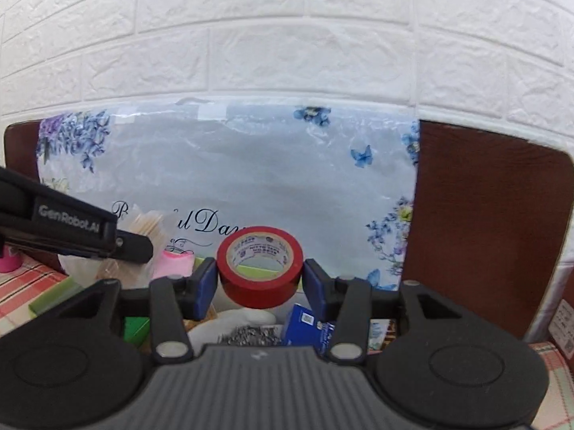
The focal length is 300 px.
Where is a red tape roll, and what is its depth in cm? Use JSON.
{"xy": [274, 244], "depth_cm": 14.6}
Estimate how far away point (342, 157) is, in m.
0.247
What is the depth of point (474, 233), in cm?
22.7
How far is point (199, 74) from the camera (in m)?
0.288
